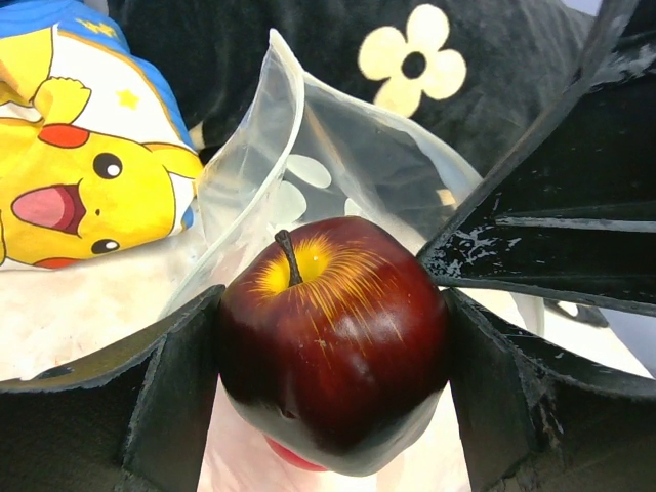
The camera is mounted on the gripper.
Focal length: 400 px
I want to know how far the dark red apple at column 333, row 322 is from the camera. About 10.3 cm
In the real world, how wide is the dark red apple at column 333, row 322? About 7.4 cm
